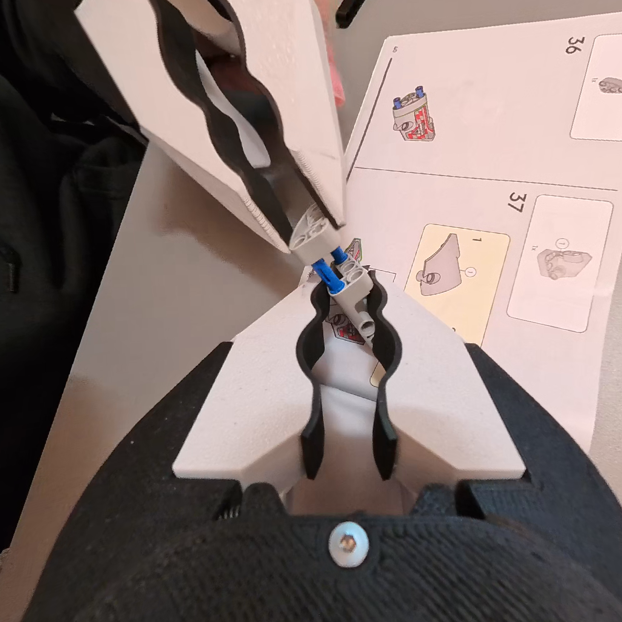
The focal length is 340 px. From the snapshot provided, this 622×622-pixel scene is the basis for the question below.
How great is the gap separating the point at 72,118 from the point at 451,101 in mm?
314

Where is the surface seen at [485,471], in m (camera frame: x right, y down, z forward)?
(0.033, 0.030, 0.060)

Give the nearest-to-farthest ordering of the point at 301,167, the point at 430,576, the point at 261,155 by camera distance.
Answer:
the point at 430,576
the point at 301,167
the point at 261,155

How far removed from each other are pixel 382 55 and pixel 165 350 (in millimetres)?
208

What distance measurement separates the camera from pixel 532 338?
12.0 cm

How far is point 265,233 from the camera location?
11.7 cm

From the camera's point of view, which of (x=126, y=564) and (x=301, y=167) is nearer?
(x=126, y=564)

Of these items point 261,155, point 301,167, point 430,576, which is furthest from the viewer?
point 261,155

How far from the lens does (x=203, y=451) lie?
0.070m

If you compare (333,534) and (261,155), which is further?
(261,155)

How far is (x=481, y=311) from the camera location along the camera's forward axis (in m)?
0.131

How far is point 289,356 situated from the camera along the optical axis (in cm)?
9.0

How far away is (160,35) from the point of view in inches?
4.31

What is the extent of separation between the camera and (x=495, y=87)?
155 mm

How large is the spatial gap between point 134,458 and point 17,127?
0.269m

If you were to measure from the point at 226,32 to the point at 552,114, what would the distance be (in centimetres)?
14.1

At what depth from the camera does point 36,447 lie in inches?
9.30

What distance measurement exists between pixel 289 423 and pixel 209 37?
15.3cm

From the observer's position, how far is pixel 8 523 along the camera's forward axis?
0.239 meters

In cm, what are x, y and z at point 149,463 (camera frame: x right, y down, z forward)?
(-2.9, 2.8, 6.9)

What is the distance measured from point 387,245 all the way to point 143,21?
115 mm

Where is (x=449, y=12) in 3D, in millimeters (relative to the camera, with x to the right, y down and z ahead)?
(77, -165, 179)
